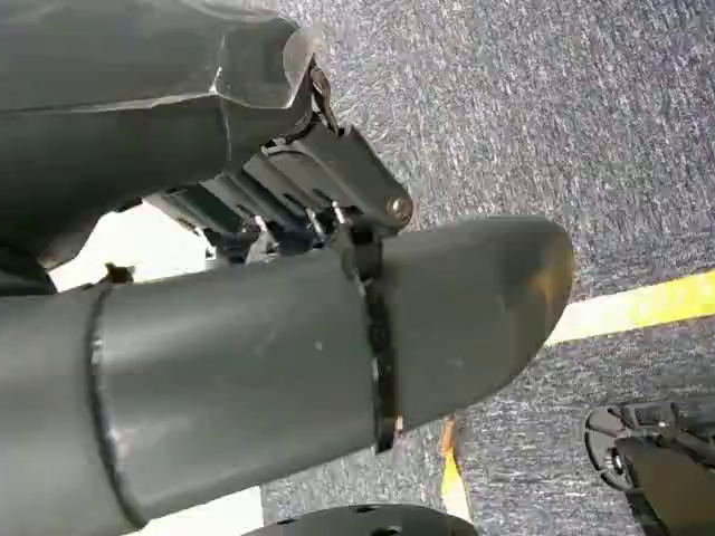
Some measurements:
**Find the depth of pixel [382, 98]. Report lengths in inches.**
30.9 inches.

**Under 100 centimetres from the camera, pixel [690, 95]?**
yep

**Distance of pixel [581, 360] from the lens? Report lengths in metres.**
It's about 0.546 metres away.

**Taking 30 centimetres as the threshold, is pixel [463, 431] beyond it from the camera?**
yep

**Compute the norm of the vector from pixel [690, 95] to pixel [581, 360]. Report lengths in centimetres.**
About 30.6 centimetres, straight-line.

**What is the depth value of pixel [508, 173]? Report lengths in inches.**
Around 24.3 inches.

